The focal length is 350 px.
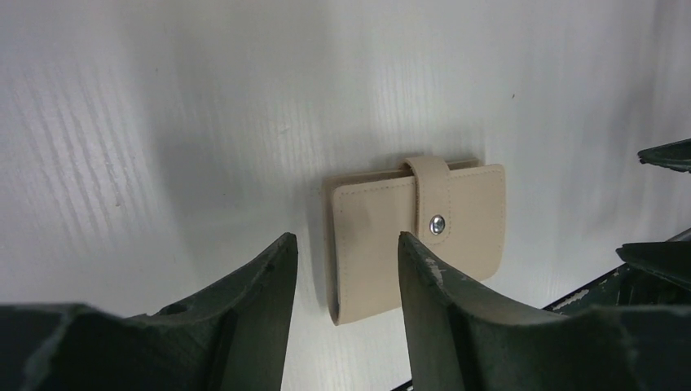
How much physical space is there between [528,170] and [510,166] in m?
0.019

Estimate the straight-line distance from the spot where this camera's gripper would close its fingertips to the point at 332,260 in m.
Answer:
0.023

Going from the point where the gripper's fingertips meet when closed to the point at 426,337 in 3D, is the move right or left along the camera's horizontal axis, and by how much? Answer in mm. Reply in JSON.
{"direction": "right", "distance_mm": 22}

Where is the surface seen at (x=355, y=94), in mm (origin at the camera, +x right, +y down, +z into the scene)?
(2, -49, 168)

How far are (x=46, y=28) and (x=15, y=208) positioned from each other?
0.062 metres

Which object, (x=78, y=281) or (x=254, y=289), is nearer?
(x=254, y=289)

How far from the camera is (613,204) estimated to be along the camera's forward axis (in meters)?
0.296

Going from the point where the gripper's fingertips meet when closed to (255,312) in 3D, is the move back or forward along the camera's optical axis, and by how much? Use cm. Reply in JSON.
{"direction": "back", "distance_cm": 6.7}

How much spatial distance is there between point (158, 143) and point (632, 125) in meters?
0.335

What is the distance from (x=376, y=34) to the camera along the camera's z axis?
0.165m

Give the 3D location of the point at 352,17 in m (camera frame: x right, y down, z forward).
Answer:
(0.001, -0.081, 0.158)

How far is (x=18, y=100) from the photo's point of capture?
11.5 centimetres

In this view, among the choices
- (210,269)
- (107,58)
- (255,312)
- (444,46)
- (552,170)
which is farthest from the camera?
(552,170)

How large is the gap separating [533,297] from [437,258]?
0.211m

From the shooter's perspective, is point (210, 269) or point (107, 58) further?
point (210, 269)

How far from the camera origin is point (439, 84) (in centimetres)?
18.8

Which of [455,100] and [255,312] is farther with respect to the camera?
[455,100]

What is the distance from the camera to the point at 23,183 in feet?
0.395

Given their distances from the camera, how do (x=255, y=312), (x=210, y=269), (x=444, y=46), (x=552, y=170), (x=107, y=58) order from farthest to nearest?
1. (x=552, y=170)
2. (x=444, y=46)
3. (x=210, y=269)
4. (x=107, y=58)
5. (x=255, y=312)

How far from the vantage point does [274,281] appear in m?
0.102

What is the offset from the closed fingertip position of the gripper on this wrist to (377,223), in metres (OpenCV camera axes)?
(0.015, -0.006, 0.019)

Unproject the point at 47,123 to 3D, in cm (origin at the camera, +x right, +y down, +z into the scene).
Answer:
(-10.4, -2.5, 12.0)

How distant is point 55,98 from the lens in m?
0.119

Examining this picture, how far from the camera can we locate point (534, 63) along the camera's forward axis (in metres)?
0.215

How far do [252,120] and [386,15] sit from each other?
3.17 inches

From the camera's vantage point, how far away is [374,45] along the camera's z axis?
0.166 metres

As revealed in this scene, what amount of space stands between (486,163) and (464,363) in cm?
17.5
